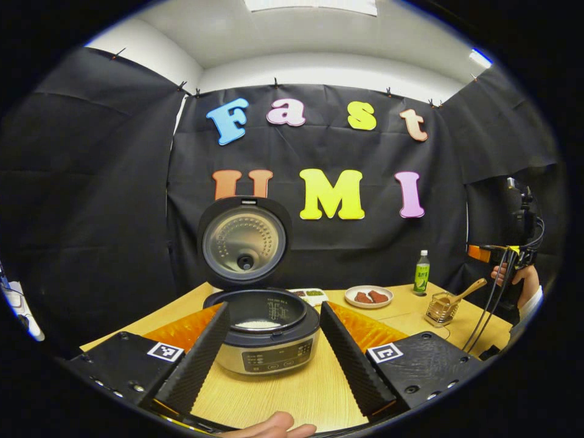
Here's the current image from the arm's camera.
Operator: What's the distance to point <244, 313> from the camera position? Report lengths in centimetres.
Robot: I'd estimate 41.3 cm.
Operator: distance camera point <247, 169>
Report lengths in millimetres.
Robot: Estimated at 1013 mm.
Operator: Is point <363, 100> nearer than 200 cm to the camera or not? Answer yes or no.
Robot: yes
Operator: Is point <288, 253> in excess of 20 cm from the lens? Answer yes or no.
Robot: yes
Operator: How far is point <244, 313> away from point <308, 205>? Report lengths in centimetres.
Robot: They're about 72.9 cm apart.
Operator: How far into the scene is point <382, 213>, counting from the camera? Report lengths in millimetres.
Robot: It's about 1002 mm away.
